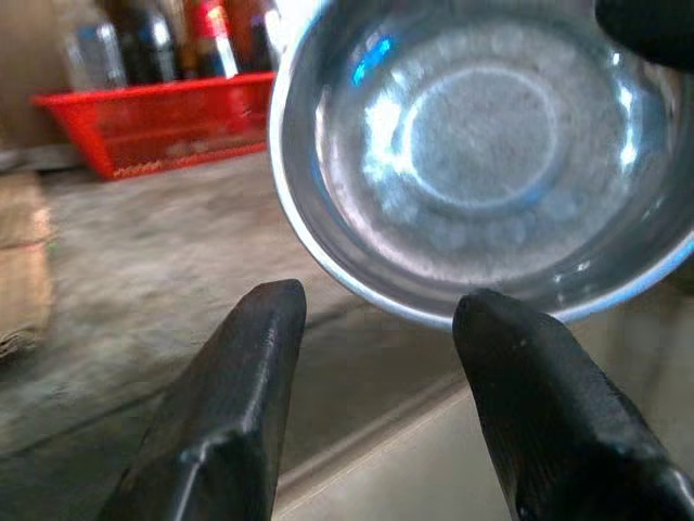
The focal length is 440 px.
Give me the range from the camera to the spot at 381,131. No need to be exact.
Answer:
6 inches.
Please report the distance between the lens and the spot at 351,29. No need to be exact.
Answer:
6 inches.
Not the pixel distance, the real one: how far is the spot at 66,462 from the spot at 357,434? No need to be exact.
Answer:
5 inches.
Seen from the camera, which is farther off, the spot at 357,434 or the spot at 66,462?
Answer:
The spot at 357,434.
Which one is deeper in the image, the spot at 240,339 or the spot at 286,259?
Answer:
The spot at 286,259.
